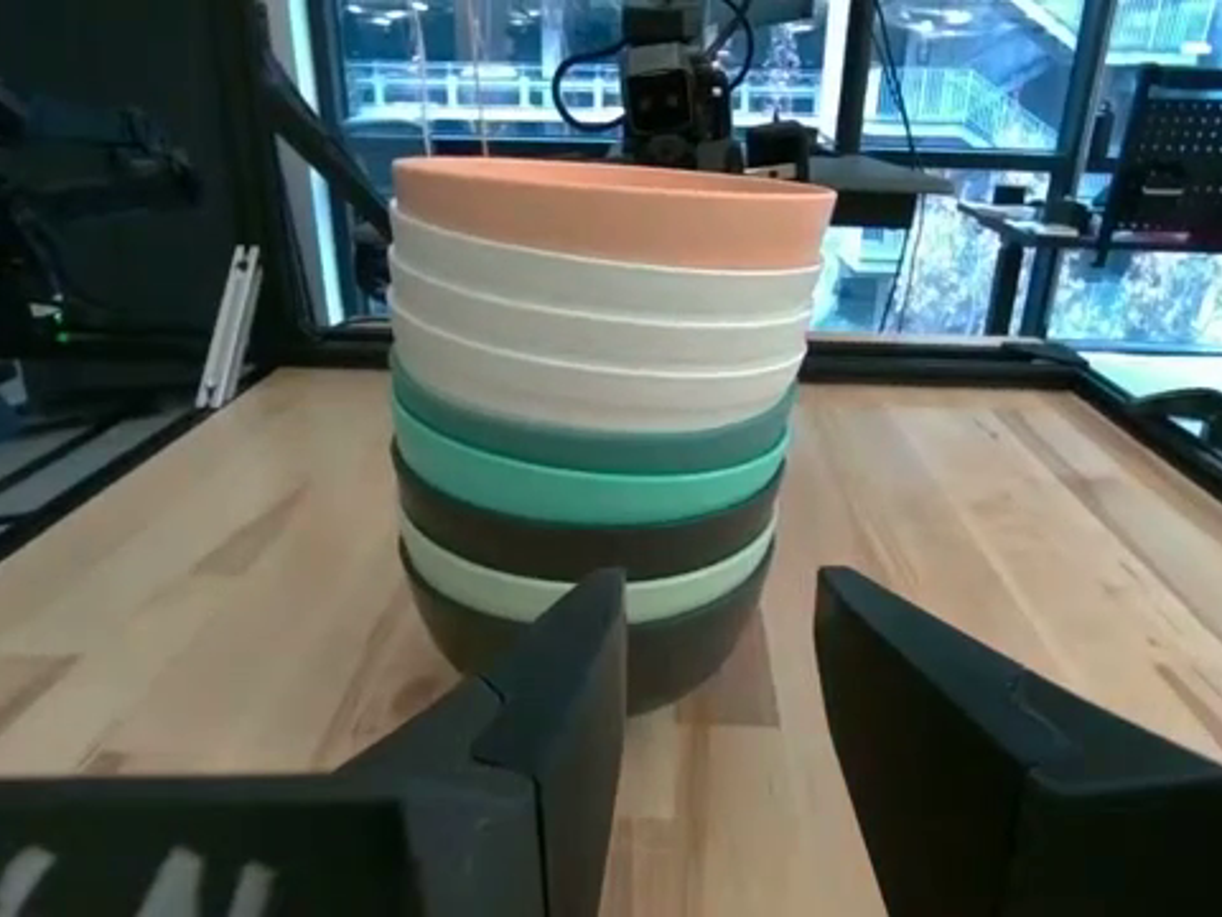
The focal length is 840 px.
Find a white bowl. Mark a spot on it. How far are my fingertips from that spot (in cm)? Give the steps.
Where the fingertips would meet: at (731, 603), depth ≈ 10.9 cm
White bowl: at (525, 276), depth ≈ 22.9 cm
Forward = object depth - fingertip depth = 22.9 - 10.9 = 12.0 cm
Right of the fingertips ≈ -4.5 cm
Down from the fingertips ≈ -6.9 cm
Straight-line distance = sqrt(forward^2 + right^2 + down^2) = sqrt(12.0^2 + (-4.5)^2 + (-6.9)^2) = 14.6 cm
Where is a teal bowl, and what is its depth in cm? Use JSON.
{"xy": [530, 492], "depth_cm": 25.5}
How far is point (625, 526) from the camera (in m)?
0.260
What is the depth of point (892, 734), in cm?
8.1
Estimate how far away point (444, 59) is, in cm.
349.5
